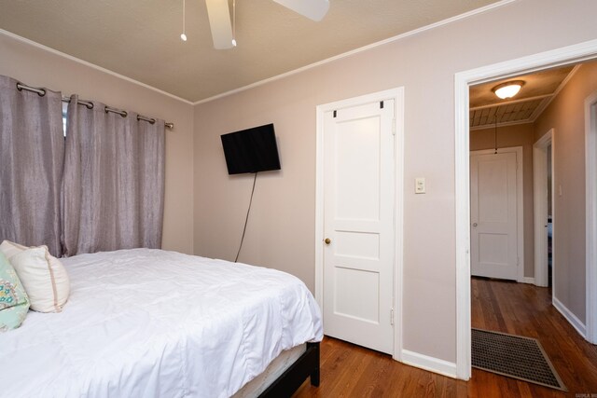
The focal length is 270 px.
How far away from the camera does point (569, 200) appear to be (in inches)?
112

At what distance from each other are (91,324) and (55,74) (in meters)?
2.54

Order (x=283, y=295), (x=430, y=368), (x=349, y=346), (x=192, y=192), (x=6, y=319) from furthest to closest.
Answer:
(x=192, y=192) > (x=349, y=346) > (x=430, y=368) > (x=283, y=295) > (x=6, y=319)

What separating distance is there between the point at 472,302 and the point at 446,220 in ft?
6.93

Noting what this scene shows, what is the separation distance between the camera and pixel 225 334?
3.89ft

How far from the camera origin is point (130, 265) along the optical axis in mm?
2096

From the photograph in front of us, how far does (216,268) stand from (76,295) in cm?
79

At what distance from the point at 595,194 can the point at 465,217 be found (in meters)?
1.47

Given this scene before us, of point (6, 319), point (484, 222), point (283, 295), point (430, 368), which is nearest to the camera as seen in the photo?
point (6, 319)

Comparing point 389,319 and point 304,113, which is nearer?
point 389,319

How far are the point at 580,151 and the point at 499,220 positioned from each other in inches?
81.2

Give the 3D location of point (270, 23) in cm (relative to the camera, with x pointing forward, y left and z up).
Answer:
(204, 22, 133)

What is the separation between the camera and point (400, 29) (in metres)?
2.11

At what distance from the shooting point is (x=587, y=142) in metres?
2.42

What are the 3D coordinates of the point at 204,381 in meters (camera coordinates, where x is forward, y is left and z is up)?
(1.08, 0.38, -0.73)

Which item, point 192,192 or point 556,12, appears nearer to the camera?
point 556,12

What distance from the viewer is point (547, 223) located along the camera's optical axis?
400cm

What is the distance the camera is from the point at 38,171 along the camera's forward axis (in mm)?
2271

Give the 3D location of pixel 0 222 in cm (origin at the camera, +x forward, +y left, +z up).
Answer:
(210, 233, -18)

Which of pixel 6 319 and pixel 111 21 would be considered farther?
pixel 111 21

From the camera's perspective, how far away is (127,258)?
7.54 ft

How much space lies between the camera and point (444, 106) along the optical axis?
2.02 metres

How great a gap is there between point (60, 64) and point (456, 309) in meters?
3.95
